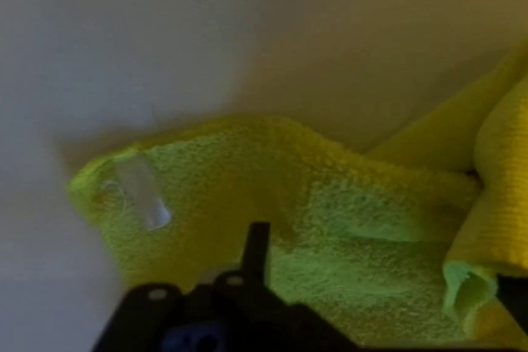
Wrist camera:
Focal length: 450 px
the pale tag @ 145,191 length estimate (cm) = 3.9
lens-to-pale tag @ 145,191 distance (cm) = 23.0
